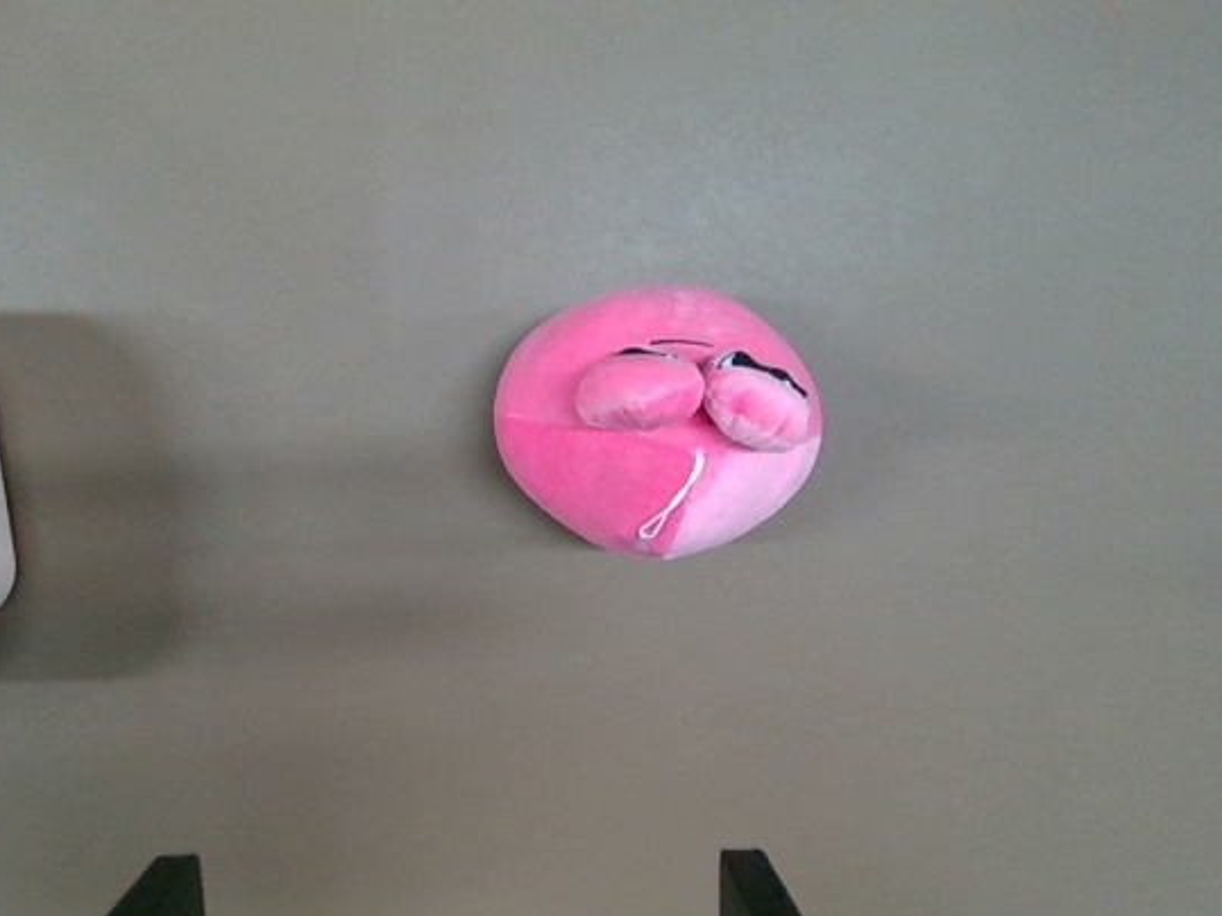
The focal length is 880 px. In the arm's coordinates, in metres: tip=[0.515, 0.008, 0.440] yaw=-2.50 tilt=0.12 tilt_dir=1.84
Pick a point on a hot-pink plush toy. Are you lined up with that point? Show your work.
Hot-pink plush toy: at (658, 418)
Spot straight below the gripper: (526, 487)
Gap right in the image ≈ 0.066 m
Gap up in the image ≈ 0.062 m
Image right, in the arm's axes = (cos(yaw), sin(yaw)) = (cos(-2.50), sin(-2.50)) = (-0.801, -0.598)
Image up, in the arm's axes = (-sin(yaw), cos(yaw)) = (0.598, -0.801)
Move = gap right × image right + gap up × image up = 0.066 × (-0.801, -0.598) + 0.062 × (0.598, -0.801) = (-0.016, -0.089) m
Goal = tip + move = (0.515, 0.008) + (-0.016, -0.089) = (0.499, -0.081) m
Distance to move = √((-0.016)² + (-0.089)²) = 0.090 m
Lined up (within 0.02 m)? 0.090 ≥ 0.02, so no
